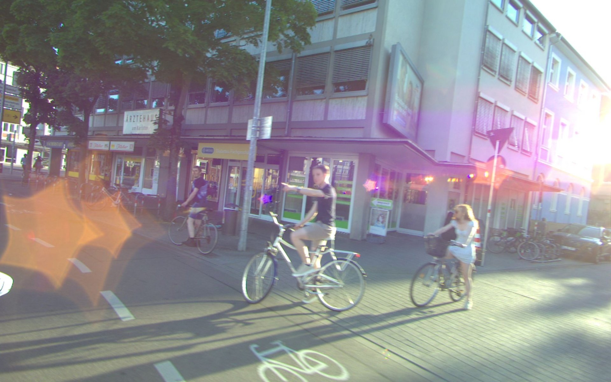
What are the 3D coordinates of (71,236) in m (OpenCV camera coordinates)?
(-5.47, 0.83, 7.30)

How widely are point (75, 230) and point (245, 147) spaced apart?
616 centimetres

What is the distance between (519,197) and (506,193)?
1664 millimetres

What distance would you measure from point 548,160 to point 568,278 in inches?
538

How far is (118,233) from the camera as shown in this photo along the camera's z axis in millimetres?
8500

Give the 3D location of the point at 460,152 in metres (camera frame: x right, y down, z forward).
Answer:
(7.11, -2.10, 14.57)

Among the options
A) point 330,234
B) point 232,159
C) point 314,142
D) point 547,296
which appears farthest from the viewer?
point 232,159

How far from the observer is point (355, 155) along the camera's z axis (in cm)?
1155

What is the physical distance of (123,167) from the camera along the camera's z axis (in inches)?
807

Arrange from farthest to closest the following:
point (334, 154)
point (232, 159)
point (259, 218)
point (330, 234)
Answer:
point (259, 218) > point (232, 159) > point (334, 154) > point (330, 234)

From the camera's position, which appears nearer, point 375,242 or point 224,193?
point 375,242

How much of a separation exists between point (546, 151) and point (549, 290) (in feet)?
53.4

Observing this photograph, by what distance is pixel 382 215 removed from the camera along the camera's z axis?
36.6 ft

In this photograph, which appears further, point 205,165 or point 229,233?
point 205,165

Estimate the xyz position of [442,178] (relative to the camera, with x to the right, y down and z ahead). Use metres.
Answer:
(6.04, -0.91, 13.99)

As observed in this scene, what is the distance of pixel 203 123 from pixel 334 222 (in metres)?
13.9

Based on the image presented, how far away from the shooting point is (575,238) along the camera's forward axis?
1461cm

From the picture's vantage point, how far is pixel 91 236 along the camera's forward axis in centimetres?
768

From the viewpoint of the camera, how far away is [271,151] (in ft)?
41.0

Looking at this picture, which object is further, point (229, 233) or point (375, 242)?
point (375, 242)

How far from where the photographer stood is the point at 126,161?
66.6 ft

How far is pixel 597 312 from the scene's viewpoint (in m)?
6.33

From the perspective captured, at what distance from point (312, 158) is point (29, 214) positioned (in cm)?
952
